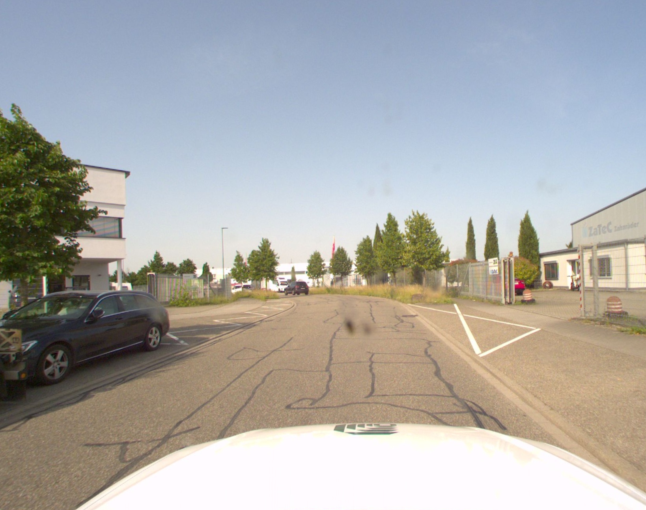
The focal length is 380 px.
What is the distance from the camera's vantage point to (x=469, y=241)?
41.6 meters

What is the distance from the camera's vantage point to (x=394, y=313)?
52.8 feet

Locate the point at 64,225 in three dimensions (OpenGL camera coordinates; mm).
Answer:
(-6027, 650, -9749)

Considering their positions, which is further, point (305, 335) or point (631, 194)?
point (631, 194)

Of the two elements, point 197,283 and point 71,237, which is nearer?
point 71,237

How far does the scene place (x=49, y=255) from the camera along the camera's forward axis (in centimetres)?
987

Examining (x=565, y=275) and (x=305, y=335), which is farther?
(x=565, y=275)

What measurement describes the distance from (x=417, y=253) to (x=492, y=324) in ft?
39.0

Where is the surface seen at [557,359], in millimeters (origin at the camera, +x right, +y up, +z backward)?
(3974, -1736, -5991)

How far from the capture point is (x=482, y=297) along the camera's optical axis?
19151mm

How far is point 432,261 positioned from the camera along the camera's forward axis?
21628 millimetres

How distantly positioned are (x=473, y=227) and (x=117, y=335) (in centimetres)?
4005

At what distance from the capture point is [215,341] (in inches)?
429

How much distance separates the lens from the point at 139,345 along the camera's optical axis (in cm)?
895

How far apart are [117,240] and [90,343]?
25.6m

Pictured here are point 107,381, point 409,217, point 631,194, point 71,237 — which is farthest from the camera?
point 631,194

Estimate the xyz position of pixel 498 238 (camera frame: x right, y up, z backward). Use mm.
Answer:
(19051, 1714, -39659)

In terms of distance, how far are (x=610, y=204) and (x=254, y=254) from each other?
39860 mm

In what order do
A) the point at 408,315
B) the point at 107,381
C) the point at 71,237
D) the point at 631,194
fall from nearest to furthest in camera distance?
1. the point at 107,381
2. the point at 71,237
3. the point at 408,315
4. the point at 631,194

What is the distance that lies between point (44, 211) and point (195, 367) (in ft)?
16.8

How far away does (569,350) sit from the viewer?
6.49 metres

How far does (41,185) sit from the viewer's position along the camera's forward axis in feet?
32.7

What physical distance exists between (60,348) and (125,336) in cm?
159
